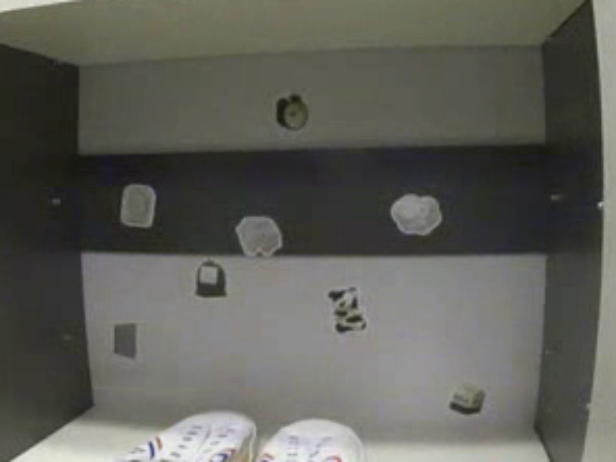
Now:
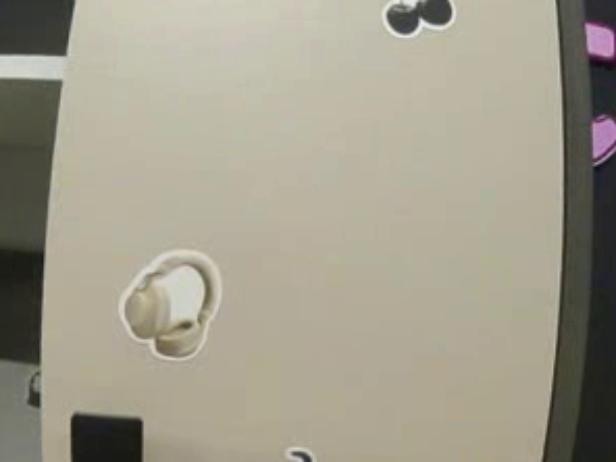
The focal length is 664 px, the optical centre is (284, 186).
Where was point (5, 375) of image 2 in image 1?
[174, 269]
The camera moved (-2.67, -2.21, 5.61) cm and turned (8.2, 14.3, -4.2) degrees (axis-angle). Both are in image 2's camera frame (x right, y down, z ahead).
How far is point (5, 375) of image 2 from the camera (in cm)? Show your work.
Match in image 1: (174, 269)
Lens distortion: too large to triangulate
Depth ~ 61.8 cm
